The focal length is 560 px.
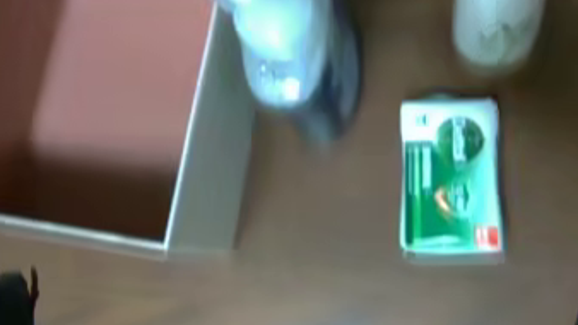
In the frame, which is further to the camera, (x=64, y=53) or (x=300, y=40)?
(x=64, y=53)

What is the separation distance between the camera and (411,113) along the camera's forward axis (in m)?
0.328

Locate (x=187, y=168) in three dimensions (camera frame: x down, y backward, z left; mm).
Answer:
(3, -293, 53)

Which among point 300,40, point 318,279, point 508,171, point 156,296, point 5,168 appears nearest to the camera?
point 300,40

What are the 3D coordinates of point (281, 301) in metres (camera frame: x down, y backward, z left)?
(0.087, -0.358, 0.005)

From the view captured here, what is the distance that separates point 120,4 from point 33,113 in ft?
0.359

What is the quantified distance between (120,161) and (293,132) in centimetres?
13.1

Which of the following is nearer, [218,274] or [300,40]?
[300,40]

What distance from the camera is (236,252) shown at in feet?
1.221

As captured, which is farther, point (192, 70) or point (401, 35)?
point (192, 70)

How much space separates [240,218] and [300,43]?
5.93 inches

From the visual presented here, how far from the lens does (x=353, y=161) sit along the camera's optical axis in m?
0.360

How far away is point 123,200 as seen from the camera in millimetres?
401

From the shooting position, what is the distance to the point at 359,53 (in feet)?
1.218

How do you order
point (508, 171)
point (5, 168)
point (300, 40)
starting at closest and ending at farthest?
point (300, 40), point (508, 171), point (5, 168)

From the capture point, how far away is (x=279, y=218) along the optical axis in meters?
0.368

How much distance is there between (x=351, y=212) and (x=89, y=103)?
0.219 meters

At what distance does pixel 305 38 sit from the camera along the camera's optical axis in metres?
0.264

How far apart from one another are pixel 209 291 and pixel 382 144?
0.148m

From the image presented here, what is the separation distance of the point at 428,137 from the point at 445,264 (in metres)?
0.077

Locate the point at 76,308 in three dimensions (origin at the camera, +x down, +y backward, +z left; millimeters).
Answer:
(101, -398, 148)

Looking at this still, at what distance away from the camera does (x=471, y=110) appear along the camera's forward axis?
317 mm

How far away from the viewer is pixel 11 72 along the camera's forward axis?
40.8 cm
